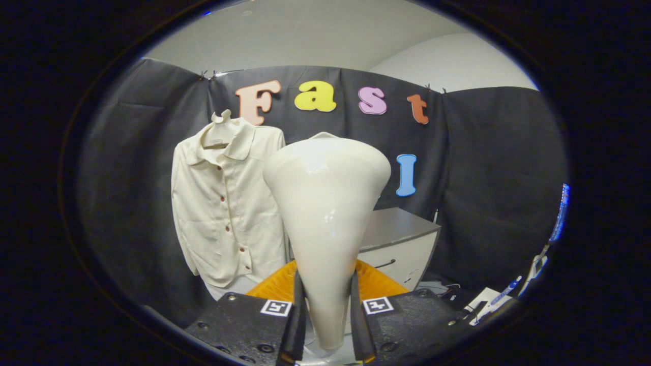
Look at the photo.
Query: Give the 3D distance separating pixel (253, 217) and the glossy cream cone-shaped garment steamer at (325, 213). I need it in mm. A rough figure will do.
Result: 380 millimetres
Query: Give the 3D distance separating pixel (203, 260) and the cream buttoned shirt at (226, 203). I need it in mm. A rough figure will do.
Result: 276 millimetres
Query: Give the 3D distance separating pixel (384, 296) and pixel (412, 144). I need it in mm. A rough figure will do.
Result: 1032 millimetres
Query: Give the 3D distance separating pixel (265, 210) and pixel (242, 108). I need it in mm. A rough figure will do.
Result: 708 millimetres
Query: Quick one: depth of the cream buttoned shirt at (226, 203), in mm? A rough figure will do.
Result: 379 millimetres
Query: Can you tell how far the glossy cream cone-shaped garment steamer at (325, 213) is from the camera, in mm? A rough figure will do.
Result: 99 millimetres
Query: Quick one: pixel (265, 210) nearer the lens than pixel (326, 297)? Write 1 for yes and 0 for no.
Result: 0
